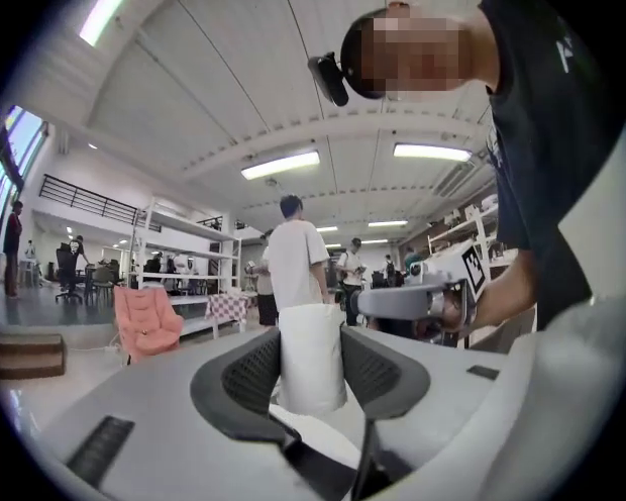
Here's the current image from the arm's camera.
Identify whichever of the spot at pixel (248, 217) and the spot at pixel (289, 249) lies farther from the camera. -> The spot at pixel (248, 217).
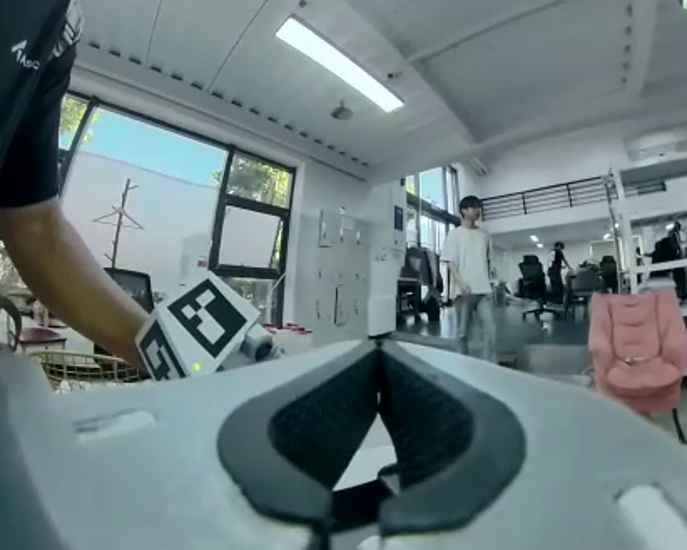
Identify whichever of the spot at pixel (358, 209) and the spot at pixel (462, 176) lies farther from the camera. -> The spot at pixel (462, 176).
